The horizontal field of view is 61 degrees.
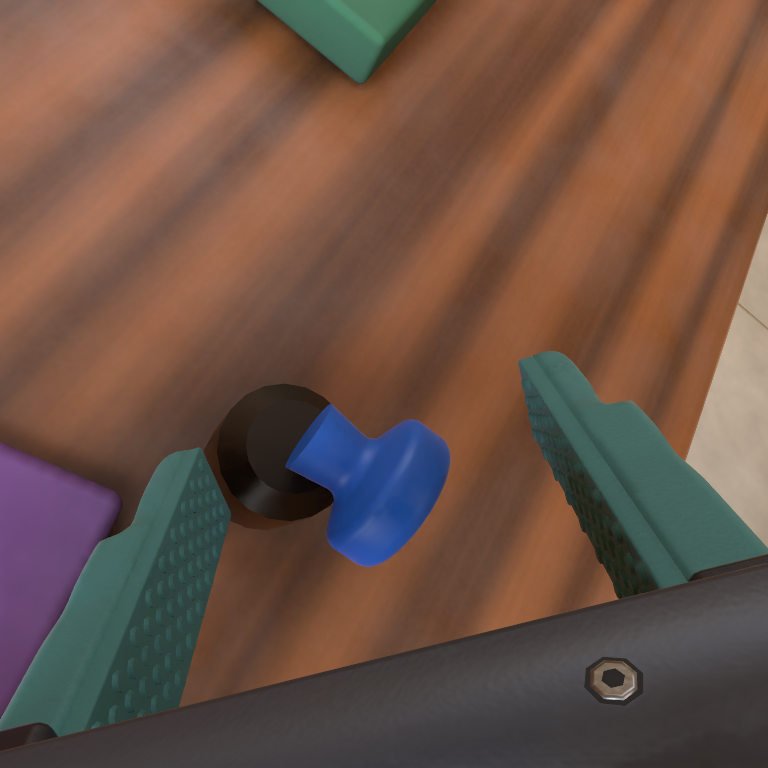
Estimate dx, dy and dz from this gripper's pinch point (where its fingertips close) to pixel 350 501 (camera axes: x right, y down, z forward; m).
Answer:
(-0.004, 0.013, -0.006)

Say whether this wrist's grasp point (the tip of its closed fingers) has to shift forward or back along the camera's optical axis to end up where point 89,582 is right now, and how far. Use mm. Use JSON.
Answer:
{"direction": "back", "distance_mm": 40}

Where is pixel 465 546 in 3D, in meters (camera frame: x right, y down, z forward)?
(0.026, 0.053, 0.213)

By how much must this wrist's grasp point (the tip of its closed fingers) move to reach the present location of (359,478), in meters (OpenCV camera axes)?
(-0.002, 0.008, -0.005)

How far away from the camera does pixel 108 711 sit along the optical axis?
90 millimetres

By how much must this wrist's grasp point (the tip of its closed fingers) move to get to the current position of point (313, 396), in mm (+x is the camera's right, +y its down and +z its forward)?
(-15, -10, 22)

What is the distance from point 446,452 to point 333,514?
30 millimetres

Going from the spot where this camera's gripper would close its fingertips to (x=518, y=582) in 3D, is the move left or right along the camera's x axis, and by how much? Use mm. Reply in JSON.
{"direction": "right", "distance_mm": 48}

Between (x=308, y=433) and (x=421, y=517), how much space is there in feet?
0.112

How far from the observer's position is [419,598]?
0.663 feet

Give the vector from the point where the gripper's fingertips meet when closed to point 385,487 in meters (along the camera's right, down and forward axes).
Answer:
(0.004, 0.009, -0.013)

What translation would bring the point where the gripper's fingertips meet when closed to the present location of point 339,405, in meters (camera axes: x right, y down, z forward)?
(-0.011, -0.006, 0.057)

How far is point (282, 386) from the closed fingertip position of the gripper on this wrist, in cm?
3.4

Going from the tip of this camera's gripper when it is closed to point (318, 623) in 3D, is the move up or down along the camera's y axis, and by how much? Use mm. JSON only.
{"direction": "down", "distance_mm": 56}

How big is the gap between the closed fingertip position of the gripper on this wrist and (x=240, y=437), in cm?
3.3

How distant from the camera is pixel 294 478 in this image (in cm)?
16.2

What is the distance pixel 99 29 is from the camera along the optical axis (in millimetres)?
214

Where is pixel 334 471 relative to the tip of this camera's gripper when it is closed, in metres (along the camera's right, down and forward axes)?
(-0.008, 0.007, -0.005)

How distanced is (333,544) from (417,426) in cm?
3.3

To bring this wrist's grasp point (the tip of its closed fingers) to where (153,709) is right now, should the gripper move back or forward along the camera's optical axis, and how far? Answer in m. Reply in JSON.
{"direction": "back", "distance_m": 0.052}
